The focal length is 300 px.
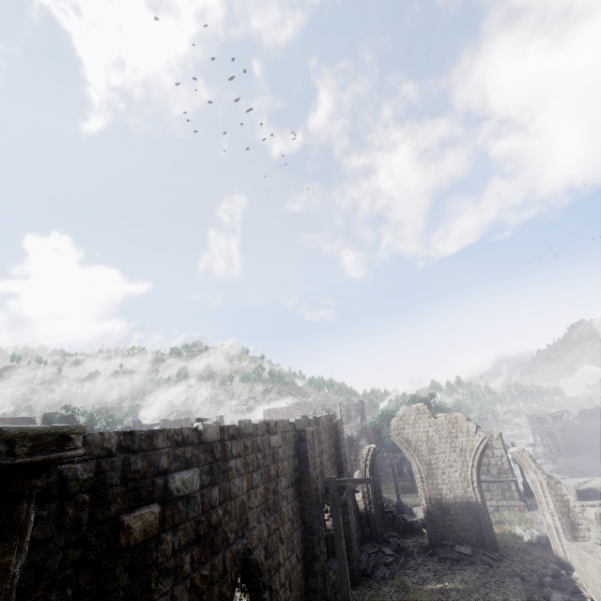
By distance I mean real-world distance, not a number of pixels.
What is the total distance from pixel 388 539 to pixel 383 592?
248 inches

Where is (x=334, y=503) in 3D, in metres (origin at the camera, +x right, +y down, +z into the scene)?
(1.18, 7.01, 10.37)

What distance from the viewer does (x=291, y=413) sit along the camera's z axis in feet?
208

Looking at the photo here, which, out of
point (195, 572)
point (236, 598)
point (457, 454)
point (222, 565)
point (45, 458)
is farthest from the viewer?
point (457, 454)

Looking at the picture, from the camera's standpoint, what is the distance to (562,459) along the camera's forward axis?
2672 inches

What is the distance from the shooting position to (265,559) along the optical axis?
7.48 m

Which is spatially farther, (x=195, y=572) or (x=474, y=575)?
(x=474, y=575)

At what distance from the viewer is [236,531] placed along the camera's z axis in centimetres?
678

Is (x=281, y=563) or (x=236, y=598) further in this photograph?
(x=236, y=598)

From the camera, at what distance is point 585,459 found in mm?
63188

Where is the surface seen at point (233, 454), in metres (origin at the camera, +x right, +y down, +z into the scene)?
(-1.61, 3.69, 7.22)

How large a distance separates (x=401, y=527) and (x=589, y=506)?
16123mm

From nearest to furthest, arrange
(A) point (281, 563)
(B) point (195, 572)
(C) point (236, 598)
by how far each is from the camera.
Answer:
1. (B) point (195, 572)
2. (A) point (281, 563)
3. (C) point (236, 598)

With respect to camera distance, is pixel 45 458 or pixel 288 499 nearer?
pixel 45 458

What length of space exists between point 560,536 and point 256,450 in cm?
1767

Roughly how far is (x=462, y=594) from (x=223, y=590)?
11853mm

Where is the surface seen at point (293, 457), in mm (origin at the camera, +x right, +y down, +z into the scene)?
(-246, 5496, 10500)

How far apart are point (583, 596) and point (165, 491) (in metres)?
16.1

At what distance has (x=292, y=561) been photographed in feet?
29.1

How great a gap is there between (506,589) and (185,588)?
14.7 metres

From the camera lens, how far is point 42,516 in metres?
3.28

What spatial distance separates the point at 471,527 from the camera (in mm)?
16453

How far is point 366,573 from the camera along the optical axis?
48.6 ft
